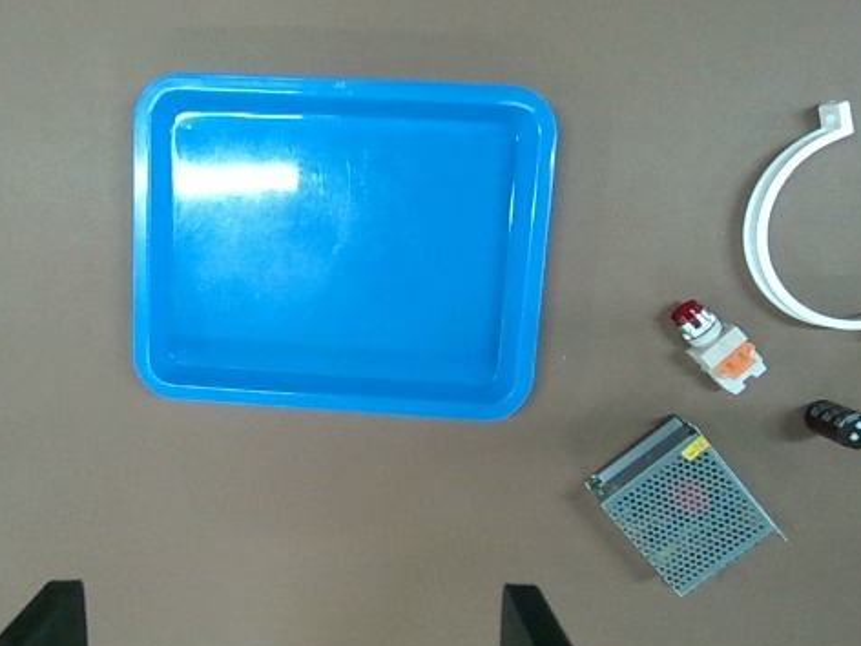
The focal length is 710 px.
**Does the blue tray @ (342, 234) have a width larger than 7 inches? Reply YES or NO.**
YES.

